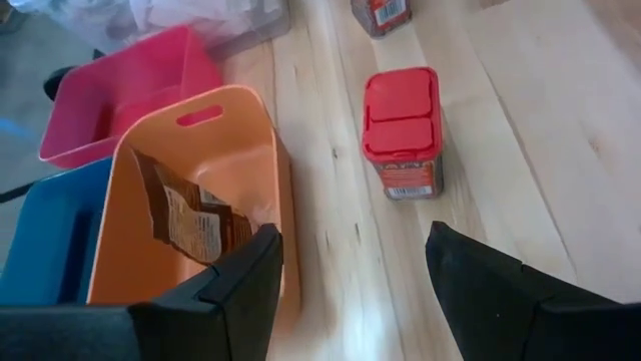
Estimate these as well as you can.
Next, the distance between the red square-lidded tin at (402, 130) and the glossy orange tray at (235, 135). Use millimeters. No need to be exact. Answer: 171
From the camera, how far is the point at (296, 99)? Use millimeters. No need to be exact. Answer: 355
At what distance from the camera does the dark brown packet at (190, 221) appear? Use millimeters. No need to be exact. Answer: 216
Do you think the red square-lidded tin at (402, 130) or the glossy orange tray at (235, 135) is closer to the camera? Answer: red square-lidded tin
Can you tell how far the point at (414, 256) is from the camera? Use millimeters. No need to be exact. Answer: 256
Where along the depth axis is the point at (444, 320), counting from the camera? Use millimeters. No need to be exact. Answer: 233
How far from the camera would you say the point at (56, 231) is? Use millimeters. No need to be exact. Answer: 334
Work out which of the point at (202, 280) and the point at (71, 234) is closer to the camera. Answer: point at (202, 280)
